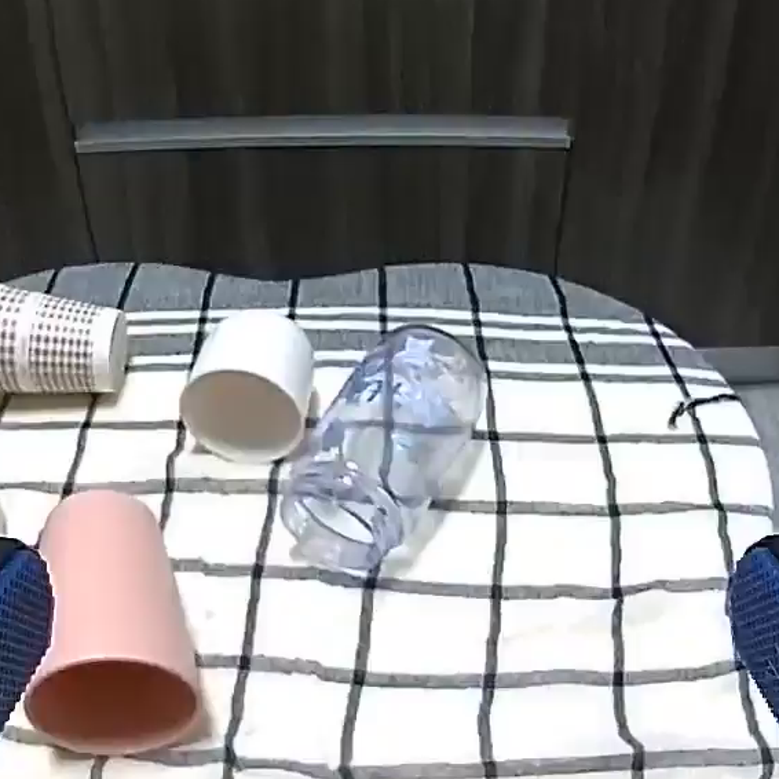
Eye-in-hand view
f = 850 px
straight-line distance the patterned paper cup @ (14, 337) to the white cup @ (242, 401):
6.0 inches
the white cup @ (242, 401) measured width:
2.5 inches
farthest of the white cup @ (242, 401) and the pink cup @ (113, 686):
The white cup
